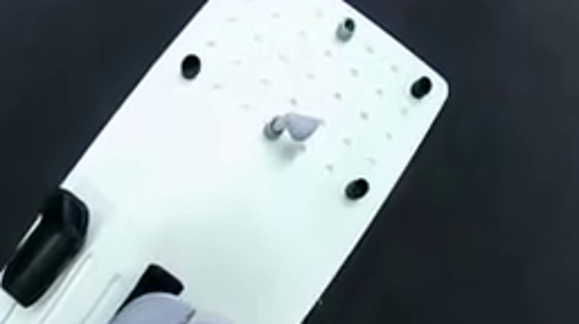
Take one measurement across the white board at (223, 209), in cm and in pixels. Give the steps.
True span ~ 15.6 cm
Endpoints: (109, 124), (325, 286)
Span in the image = sqrt((325 - 109)**2 + (286 - 124)**2) = 270 px
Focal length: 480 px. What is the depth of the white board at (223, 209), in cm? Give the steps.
Depth = focal length * true span / span in the image = 480 * 15.6 / 270 = 27.7 cm
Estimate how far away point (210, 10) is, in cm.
27.6
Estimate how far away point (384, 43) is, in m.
0.286
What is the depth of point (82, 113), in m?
0.270
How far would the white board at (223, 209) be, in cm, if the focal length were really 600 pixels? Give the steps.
Depth = focal length * true span / span in the image = 600 * 15.6 / 270 = 34.7 cm
